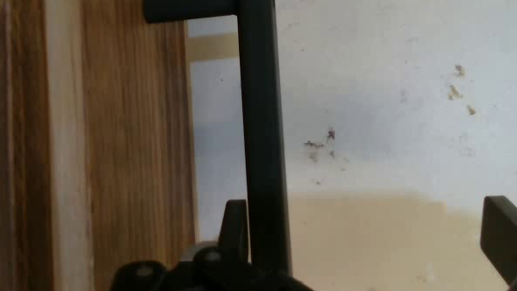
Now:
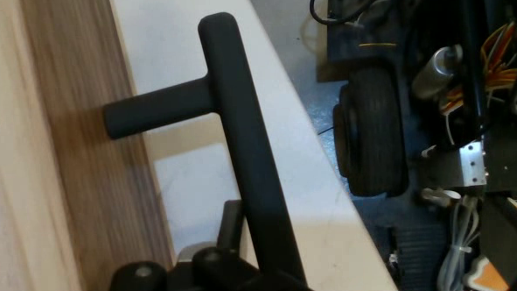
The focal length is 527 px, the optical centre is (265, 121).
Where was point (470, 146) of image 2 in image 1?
out of view
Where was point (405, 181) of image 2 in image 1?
out of view
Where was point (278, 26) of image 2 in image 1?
out of view
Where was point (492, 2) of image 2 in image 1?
out of view
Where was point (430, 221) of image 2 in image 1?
out of view
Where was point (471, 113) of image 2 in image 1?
out of view
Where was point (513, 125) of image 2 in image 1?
out of view
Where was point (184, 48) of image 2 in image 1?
out of view
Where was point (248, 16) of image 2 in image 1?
out of view
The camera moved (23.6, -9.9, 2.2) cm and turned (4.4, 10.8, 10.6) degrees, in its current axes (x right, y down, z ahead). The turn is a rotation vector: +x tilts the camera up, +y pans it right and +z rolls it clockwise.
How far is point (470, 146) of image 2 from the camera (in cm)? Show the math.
In image 1: out of view, so can't triangulate
Depth by eye ≈ 52.5 cm
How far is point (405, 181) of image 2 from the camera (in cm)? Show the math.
In image 1: out of view, so can't triangulate
Depth by eye ≈ 68.1 cm
